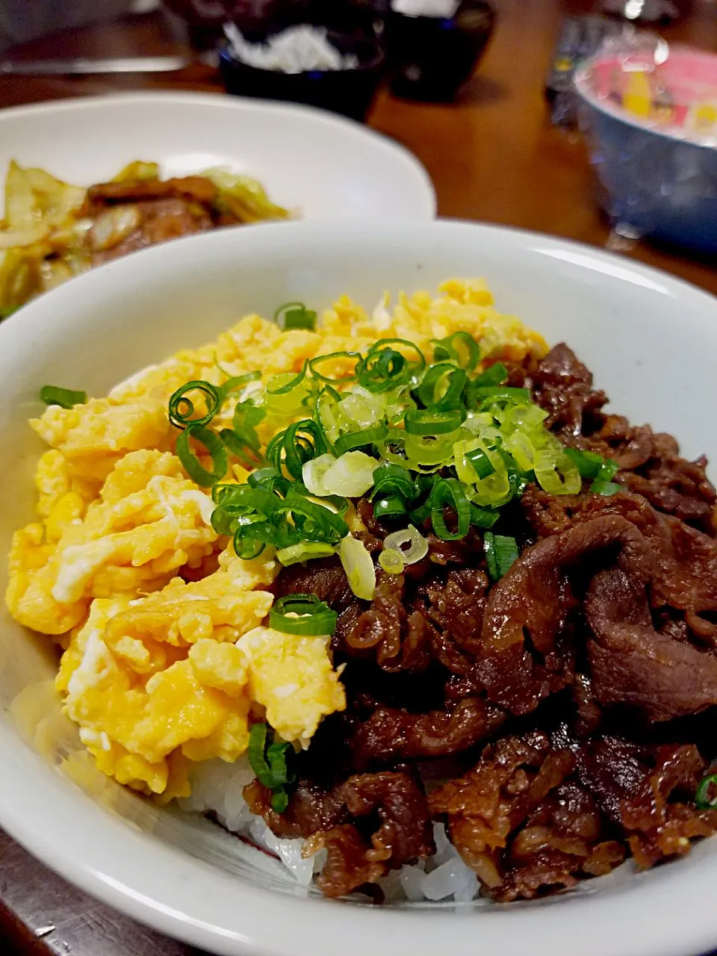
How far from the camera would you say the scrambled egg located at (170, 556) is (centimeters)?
22.3 centimeters
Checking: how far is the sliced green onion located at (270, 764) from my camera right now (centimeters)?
20.4 centimeters
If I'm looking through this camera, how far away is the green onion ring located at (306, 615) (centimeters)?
20.9 centimeters
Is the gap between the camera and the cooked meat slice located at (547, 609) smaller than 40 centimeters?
yes
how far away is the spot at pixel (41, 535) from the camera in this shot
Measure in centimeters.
23.8 centimeters
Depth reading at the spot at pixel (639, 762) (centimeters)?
20.5 centimeters
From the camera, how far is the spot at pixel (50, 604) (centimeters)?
21.8 centimeters
